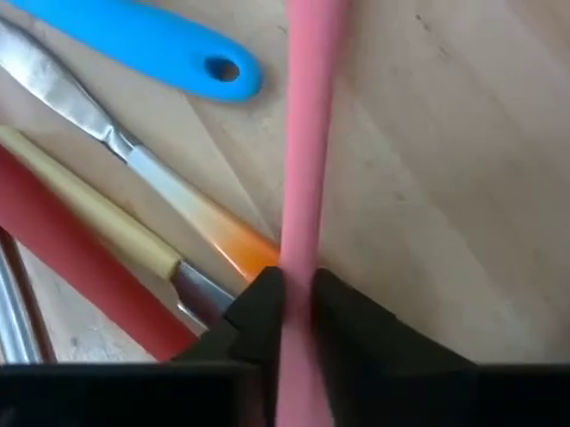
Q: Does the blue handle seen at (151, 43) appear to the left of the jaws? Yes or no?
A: yes
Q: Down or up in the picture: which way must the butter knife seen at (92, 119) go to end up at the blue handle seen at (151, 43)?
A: up
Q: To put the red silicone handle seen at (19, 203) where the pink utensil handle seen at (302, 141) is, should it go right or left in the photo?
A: right
